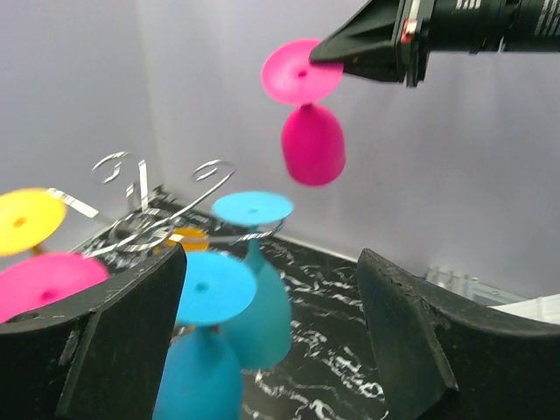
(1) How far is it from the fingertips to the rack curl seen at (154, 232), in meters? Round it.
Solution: Distance is 0.20m.
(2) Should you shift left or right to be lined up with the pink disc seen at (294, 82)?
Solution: right
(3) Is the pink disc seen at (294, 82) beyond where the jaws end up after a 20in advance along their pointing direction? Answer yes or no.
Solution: No.
